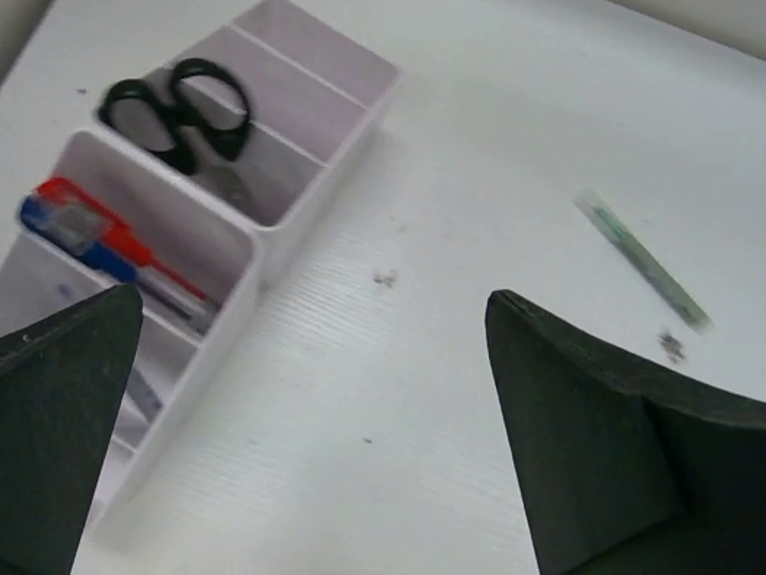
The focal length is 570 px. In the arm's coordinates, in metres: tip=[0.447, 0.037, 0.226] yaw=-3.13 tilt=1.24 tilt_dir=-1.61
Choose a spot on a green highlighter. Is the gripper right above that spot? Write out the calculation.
Green highlighter: pixel (591, 206)
Where the gripper would land: (274, 381)
Gap right in the image ≈ 0.217 m
Gap up in the image ≈ 0.122 m
Image right, in the arm's axes = (cos(yaw), sin(yaw)) = (cos(-3.13), sin(-3.13)) = (-1.000, -0.012)
Image up, in the arm's axes = (-sin(yaw), cos(yaw)) = (0.012, -1.000)
Move = gap right × image right + gap up × image up = 0.217 × (-1.000, -0.012) + 0.122 × (0.012, -1.000) = (-0.216, -0.125) m
Goal = tip + move = (0.447, 0.037) + (-0.216, -0.125) = (0.231, -0.088) m
Length of the move = √((-0.216)² + (-0.125)²) = 0.250 m
Lined up (within 0.02 m)? 0.250 ≥ 0.02, so no
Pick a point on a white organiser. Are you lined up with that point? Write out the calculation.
White organiser: pixel (318, 86)
Where the gripper would land: (274, 381)
Gap right in the image ≈ 0.014 m
Gap up in the image ≈ 0.144 m
Image right, in the arm's axes = (cos(yaw), sin(yaw)) = (cos(-3.13), sin(-3.13)) = (-1.000, -0.012)
Image up, in the arm's axes = (-sin(yaw), cos(yaw)) = (0.012, -1.000)
Move = gap right × image right + gap up × image up = 0.014 × (-1.000, -0.012) + 0.144 × (0.012, -1.000) = (-0.012, -0.144) m
Goal = tip + move = (0.447, 0.037) + (-0.012, -0.144) = (0.435, -0.107) m
Length of the move = √((-0.012)² + (-0.144)²) = 0.144 m
Lined up (within 0.02 m)? 0.144 ≥ 0.02, so no
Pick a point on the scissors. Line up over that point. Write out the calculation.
Scissors: pixel (177, 114)
Where the gripper would land: (274, 381)
Gap right in the image ≈ -0.052 m
Gap up in the image ≈ 0.099 m
Image right, in the arm's axes = (cos(yaw), sin(yaw)) = (cos(-3.13), sin(-3.13)) = (-1.000, -0.012)
Image up, in the arm's axes = (-sin(yaw), cos(yaw)) = (0.012, -1.000)
Move = gap right × image right + gap up × image up = -0.052 × (-1.000, -0.012) + 0.099 × (0.012, -1.000) = (0.053, -0.098) m
Goal = tip + move = (0.447, 0.037) + (0.053, -0.098) = (0.500, -0.061) m
Length of the move = √(0.053² + (-0.098)²) = 0.111 m
Lined up before the move (within 0.02 m)? 0.111 ≥ 0.02, so no
